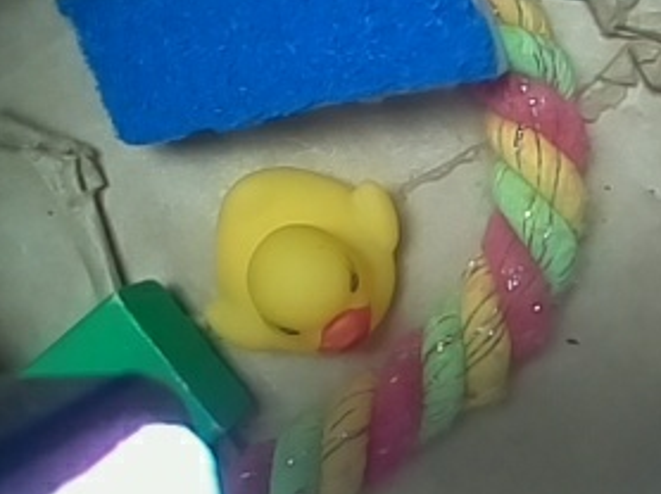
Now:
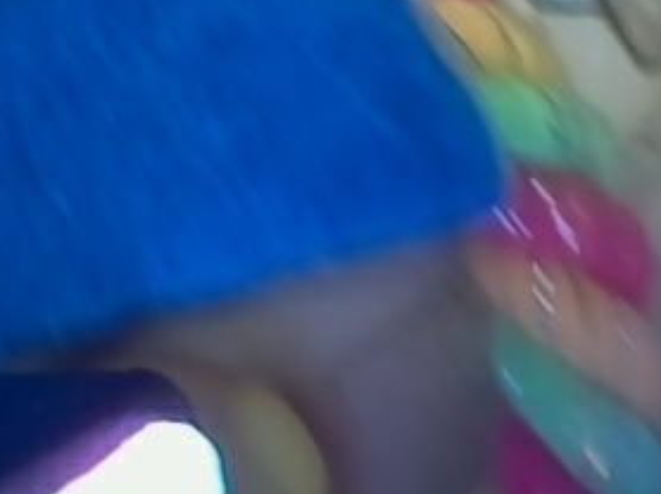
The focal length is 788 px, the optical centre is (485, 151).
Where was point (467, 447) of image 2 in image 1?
[474, 240]
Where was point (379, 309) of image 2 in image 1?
[435, 155]
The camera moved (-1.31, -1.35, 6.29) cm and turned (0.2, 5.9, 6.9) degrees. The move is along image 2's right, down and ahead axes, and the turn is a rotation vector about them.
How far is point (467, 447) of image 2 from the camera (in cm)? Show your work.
Match in image 1: (474, 240)
Lens distortion: small
With the camera's turn undone = (474, 240) rotated by (-0.2, -5.9, -6.9) degrees = (404, 249)
Shift in y = 249 - 447 = -198 px
Pixels from centre = 249 - 151 = 98 px
Depth = (focal length × move down - pixels from centre × move ahead) / shift = (788 × (-1.35) - 98 × 6.29) / (-198) = (-1063.8 - 616.42) / (-198) = -1680.22 / (-198) = 8.5 cm
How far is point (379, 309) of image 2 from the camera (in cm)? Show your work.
Match in image 1: (435, 155)
Lens distortion: small
With the camera's turn undone = (435, 155) rotated by (-0.2, -5.9, -6.9) degrees = (354, 169)
Shift in y = 169 - 309 = -140 px
Pixels from centre = 169 - 151 = 18 px
Depth = (focal length × move down - pixels from centre × move ahead) / shift = (788 × (-1.35) - 18 × 6.29) / (-140) = (-1063.8 - 113.22) / (-140) = -1177.02 / (-140) = 8.4 cm
